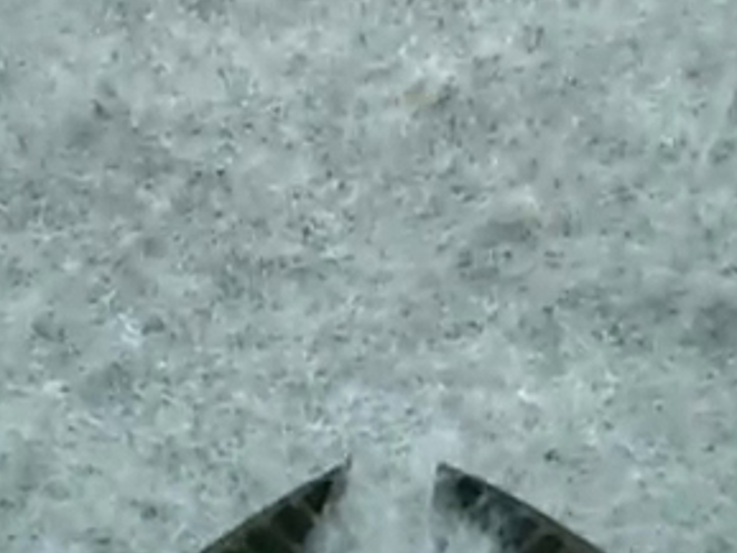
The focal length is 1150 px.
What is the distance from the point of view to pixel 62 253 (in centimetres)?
14.6

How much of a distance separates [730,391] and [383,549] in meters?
0.045

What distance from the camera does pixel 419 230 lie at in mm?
140

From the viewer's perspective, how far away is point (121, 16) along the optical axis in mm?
149

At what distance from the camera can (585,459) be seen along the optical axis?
0.134m

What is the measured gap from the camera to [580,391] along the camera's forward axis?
0.135m

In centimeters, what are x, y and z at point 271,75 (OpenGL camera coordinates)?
(-1.2, 2.5, -14.6)

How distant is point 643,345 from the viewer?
0.442 ft

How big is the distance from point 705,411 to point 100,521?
73mm

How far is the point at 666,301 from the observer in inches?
5.32

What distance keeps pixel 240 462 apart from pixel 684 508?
5.3 centimetres

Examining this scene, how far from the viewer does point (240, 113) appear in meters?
0.145

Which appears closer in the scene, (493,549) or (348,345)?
(493,549)

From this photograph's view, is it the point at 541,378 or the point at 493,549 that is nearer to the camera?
the point at 493,549

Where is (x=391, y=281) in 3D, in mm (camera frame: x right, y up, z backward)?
(3, -1, -140)

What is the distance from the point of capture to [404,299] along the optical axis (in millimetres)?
139

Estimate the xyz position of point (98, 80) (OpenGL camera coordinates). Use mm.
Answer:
(-34, 25, -148)

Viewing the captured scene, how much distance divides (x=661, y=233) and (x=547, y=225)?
0.045 ft

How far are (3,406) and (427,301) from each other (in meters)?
0.054

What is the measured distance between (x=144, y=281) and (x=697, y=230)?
0.222 ft

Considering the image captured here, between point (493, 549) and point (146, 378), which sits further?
point (146, 378)
